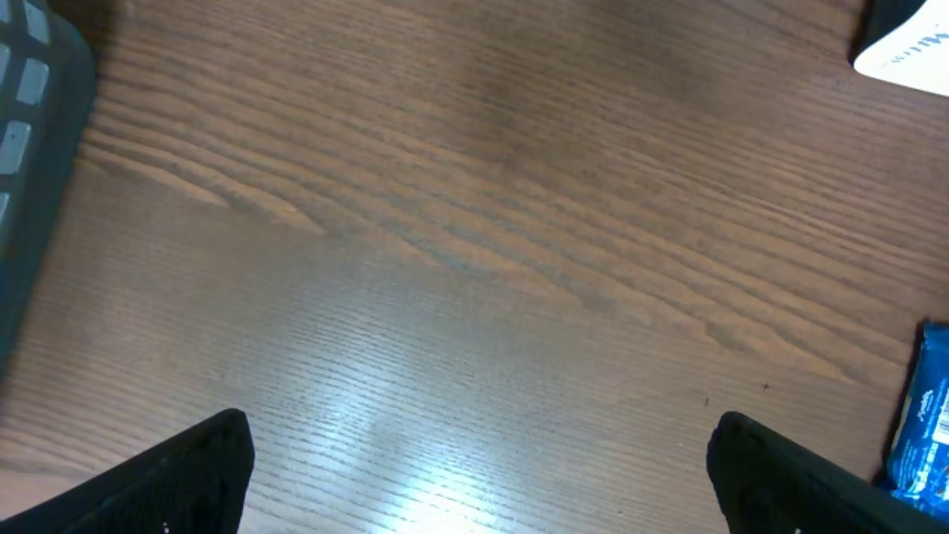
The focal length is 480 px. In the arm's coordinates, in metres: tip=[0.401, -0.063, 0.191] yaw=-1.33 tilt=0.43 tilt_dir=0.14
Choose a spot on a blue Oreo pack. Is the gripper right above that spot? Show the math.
Blue Oreo pack: at (917, 462)
Going straight down, the gripper lands at: (461, 312)
Error right in the image ~ 0.277 m
Error up in the image ~ -0.088 m
Image right, in the arm's axes = (cos(yaw), sin(yaw)) = (cos(-1.33), sin(-1.33)) = (0.238, -0.971)
Image up, in the arm's axes = (-sin(yaw), cos(yaw)) = (0.971, 0.238)
Move = error right * image right + error up * image up = 0.277 * (0.238, -0.971) + (-0.088) * (0.971, 0.238) = (-0.020, -0.290) m
New position = tip + move = (0.401, -0.063) + (-0.020, -0.290) = (0.381, -0.353) m
Length of the move = sqrt((-0.020)**2 + (-0.290)**2) = 0.291 m
Lined up (within 0.02 m)? 0.291 >= 0.02, so no
